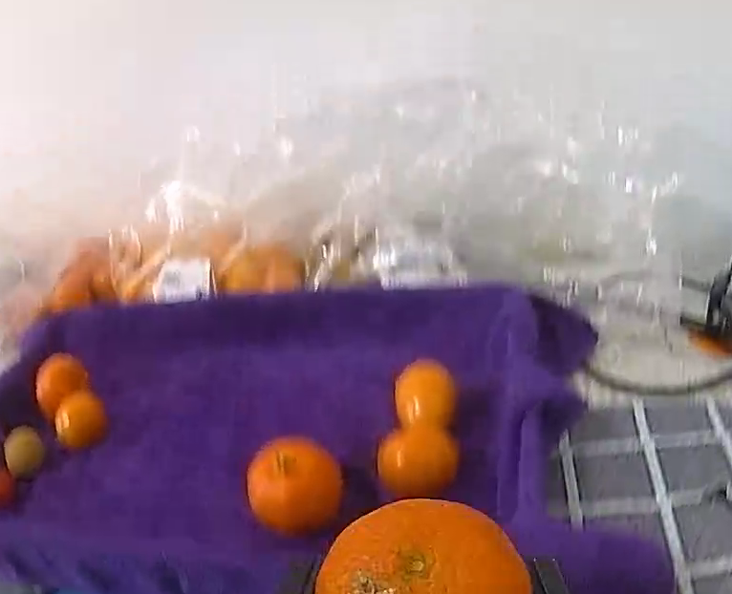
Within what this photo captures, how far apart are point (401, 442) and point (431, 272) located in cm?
15.8

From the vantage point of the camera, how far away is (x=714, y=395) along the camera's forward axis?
0.288m

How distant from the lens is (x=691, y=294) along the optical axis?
38.8cm

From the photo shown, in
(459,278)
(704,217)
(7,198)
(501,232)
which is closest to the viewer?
(459,278)

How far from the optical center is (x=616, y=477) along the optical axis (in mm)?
248

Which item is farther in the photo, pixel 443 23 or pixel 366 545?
pixel 443 23

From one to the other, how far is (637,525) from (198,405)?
24.8cm

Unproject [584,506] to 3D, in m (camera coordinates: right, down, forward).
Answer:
(0.098, 0.091, 0.237)

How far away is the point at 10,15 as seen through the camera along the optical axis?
1.513 ft

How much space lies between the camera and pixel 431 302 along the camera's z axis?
0.354 meters

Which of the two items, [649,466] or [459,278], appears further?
[459,278]

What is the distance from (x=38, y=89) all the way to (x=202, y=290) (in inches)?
11.89

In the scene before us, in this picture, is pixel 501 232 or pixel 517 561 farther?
pixel 501 232

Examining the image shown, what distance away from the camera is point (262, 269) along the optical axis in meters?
0.439

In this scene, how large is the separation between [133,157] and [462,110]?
30.1 cm

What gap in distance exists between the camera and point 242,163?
45.6 cm

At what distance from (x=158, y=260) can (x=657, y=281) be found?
0.382 metres

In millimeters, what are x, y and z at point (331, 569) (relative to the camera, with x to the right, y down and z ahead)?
(-7, 48, 96)

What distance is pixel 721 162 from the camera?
42.9 cm

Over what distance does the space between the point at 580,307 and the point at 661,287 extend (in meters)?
0.064

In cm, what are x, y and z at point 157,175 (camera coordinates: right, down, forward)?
(-17.3, -10.7, 46.4)

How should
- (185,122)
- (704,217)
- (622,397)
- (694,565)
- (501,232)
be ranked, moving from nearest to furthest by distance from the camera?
(694,565)
(622,397)
(501,232)
(704,217)
(185,122)

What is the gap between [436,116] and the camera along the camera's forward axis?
43.5 centimetres
